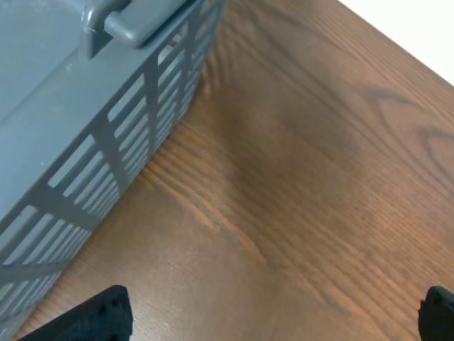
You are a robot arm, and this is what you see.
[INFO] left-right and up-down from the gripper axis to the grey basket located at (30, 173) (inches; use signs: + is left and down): [2.5, -1.3]
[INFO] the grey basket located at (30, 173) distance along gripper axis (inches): 0.5
